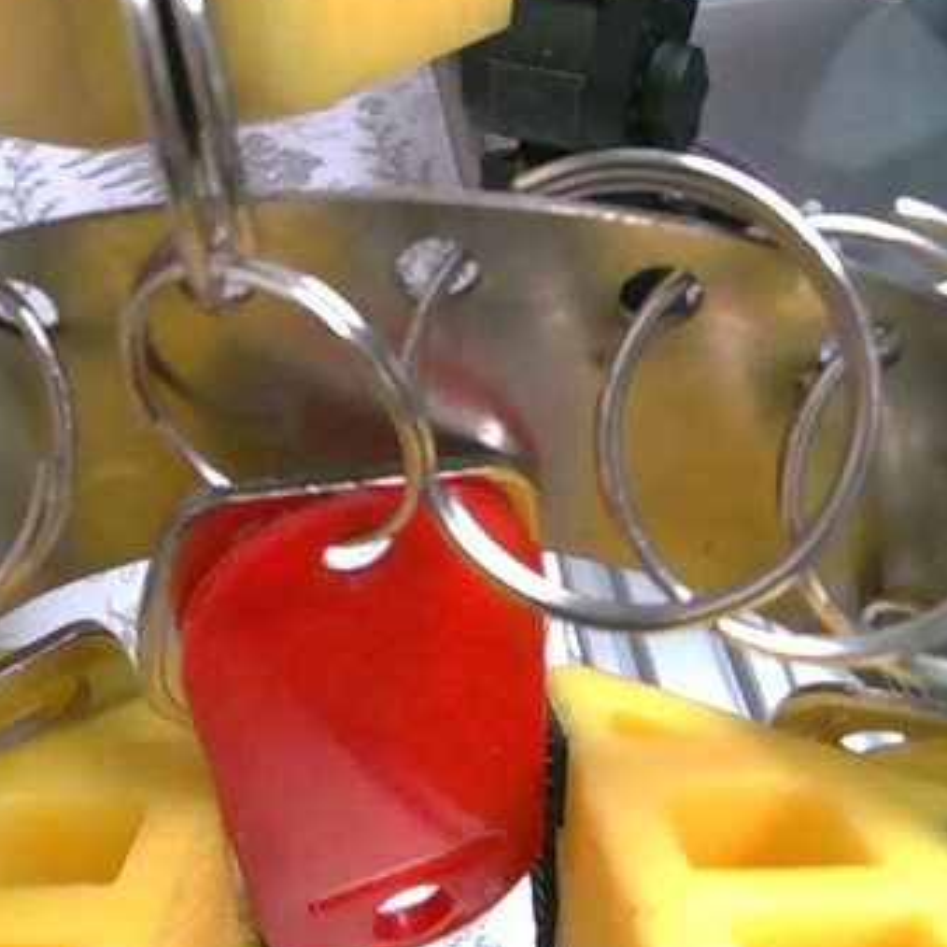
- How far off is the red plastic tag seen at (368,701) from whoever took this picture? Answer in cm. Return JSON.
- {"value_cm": 6.9}
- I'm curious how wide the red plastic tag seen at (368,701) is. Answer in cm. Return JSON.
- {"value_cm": 2.3}
